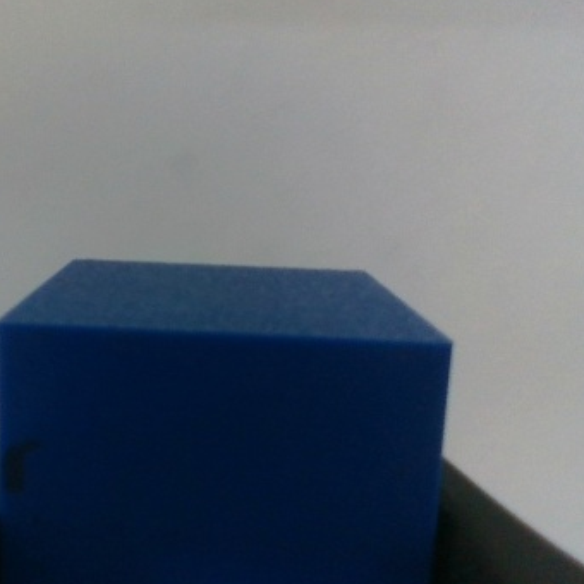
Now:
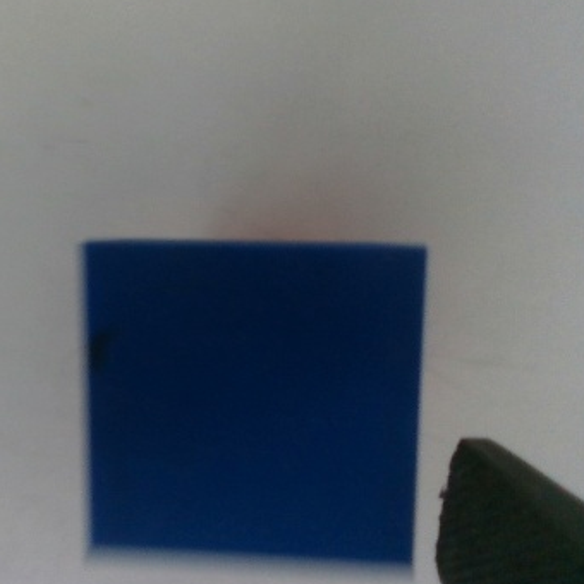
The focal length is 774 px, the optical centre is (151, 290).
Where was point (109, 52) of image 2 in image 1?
out of view
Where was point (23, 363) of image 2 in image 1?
out of view
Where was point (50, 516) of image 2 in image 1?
out of view
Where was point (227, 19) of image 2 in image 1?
out of view
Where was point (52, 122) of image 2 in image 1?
out of view
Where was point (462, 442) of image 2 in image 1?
on the gripper
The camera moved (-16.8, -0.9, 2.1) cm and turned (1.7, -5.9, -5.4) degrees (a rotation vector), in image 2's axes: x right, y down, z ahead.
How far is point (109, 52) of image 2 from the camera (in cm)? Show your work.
Same point in image 1: out of view, so can't triangulate
Depth by eye ≈ 24.3 cm
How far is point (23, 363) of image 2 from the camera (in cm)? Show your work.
Same point in image 1: out of view, so can't triangulate
Depth by eye ≈ 25.1 cm
